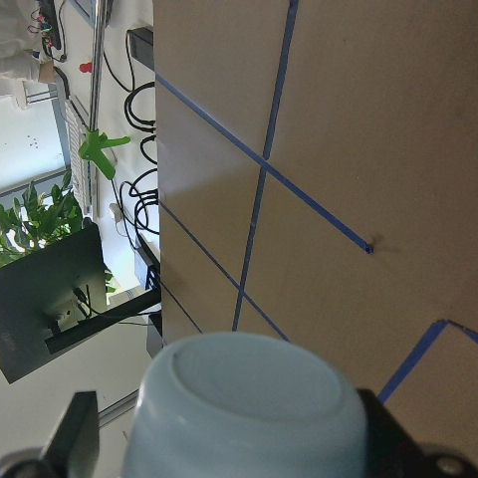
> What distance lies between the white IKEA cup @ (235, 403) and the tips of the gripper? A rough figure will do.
Roughly 0.06 m.
